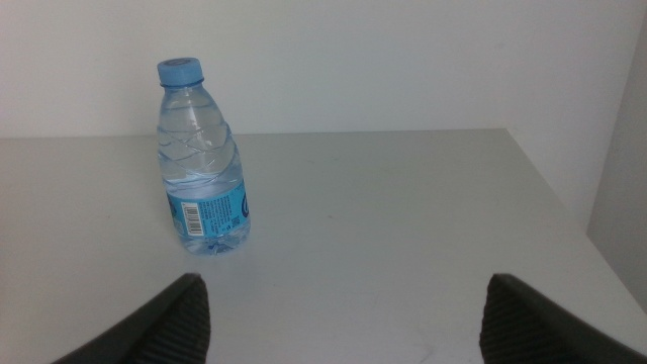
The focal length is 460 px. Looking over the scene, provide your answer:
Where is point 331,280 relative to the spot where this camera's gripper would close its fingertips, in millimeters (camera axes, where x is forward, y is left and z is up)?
(252, -4, -46)

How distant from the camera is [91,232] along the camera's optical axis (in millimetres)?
452

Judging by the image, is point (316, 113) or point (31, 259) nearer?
point (31, 259)

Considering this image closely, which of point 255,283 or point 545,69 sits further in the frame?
point 545,69

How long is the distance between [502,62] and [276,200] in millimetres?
338

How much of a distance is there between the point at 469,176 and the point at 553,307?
0.445 meters

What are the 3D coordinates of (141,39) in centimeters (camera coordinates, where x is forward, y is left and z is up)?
(57.6, 22.1, 18.1)

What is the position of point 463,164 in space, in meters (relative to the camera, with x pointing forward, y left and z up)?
(0.548, -0.176, 0.024)

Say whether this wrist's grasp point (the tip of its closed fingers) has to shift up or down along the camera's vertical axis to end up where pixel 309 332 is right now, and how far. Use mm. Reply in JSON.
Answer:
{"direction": "down", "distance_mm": 72}

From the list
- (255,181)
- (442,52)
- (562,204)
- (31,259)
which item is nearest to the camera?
(31,259)

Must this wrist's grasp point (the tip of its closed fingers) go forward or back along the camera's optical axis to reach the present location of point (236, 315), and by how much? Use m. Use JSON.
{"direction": "forward", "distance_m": 0.221}

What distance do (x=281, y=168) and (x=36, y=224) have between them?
26.6cm

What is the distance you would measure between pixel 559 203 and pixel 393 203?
0.537ft

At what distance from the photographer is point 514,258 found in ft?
1.263

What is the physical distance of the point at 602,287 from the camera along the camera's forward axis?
13.66 inches

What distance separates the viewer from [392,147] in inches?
23.69

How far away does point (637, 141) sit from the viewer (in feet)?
1.885

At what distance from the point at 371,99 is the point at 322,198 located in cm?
18.7

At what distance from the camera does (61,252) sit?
42.3cm

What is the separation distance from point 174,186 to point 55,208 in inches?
8.20

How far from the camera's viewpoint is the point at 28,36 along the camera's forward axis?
579 mm

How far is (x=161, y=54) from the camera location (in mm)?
585

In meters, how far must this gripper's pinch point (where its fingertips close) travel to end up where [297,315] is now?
0.228

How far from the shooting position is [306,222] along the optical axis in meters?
0.448

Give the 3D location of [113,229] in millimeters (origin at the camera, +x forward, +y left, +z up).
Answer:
(456, 202, -45)

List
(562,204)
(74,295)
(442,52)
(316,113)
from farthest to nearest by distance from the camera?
(316,113) > (442,52) > (562,204) > (74,295)

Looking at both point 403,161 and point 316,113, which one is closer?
point 403,161
